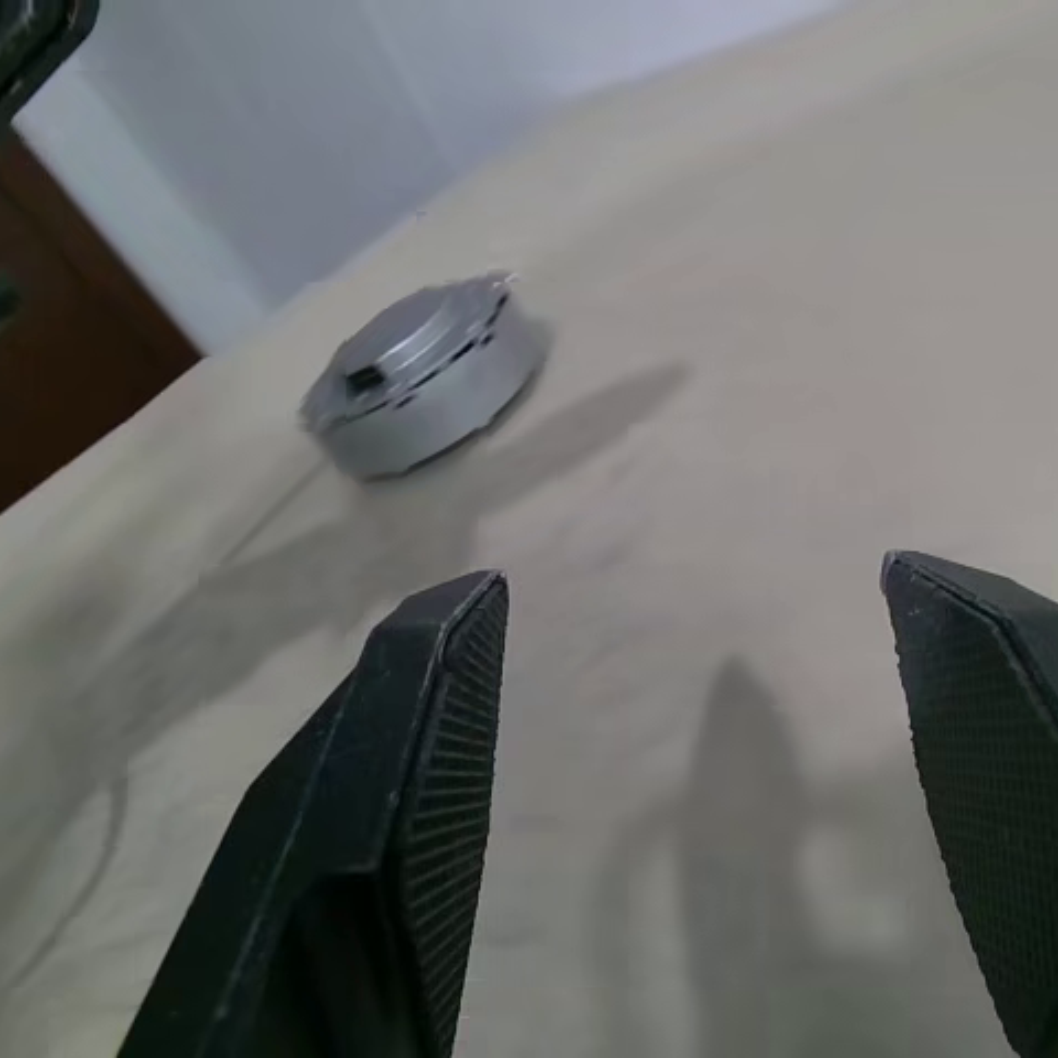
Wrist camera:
[request] What width must the gripper clear to close on the silver round motor housing near (424, 375)? Answer in cm.
[reply] 9.1 cm
[request] I want to know how far the silver round motor housing near (424, 375) is from the camera. Answer in cm.
[reply] About 30.1 cm.
